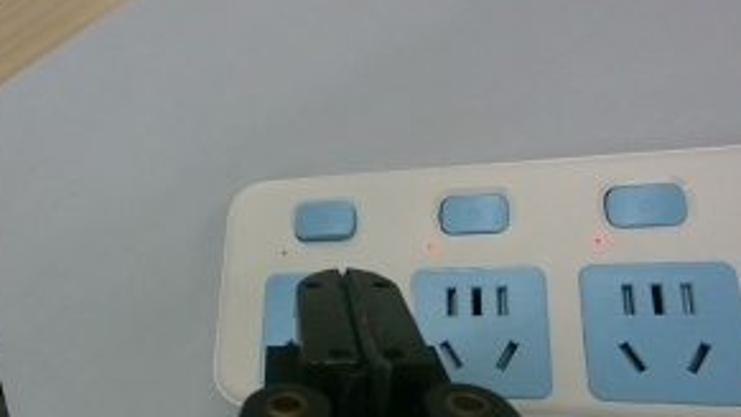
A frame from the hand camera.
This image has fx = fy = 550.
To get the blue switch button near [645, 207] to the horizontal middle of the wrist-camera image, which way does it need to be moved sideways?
left
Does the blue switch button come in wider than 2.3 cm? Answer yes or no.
no
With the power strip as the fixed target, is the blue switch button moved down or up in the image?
down
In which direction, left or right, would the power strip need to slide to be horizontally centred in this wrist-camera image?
left
